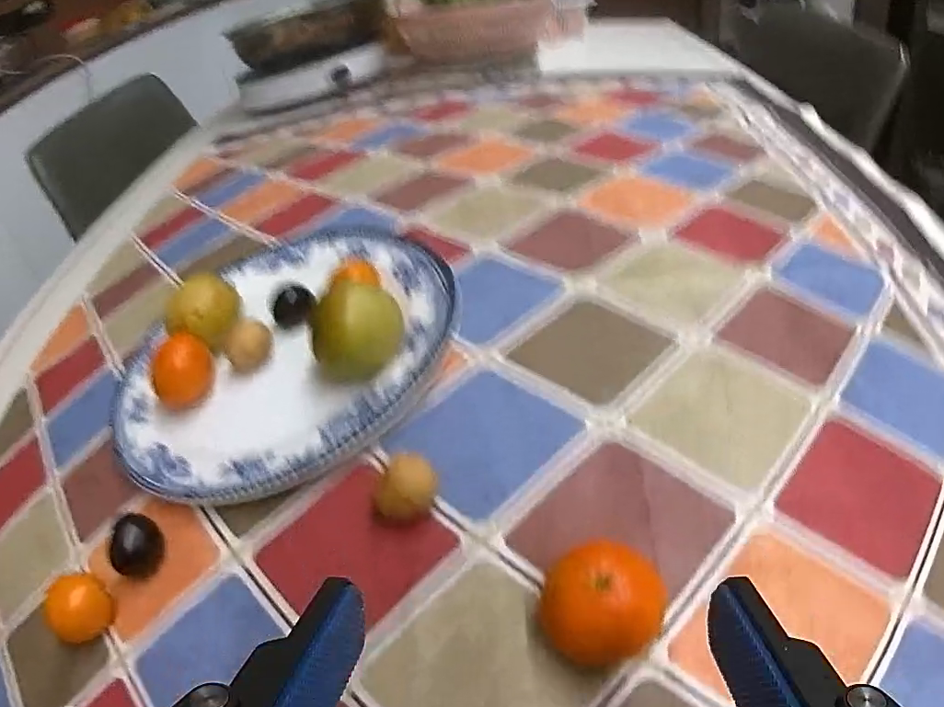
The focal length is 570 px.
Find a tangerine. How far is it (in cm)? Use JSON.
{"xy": [602, 602], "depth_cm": 16.3}
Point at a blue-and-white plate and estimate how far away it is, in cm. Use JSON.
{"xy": [270, 428], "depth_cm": 25.7}
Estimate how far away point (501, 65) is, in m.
0.67
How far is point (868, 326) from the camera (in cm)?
28.2
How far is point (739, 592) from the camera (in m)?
0.10
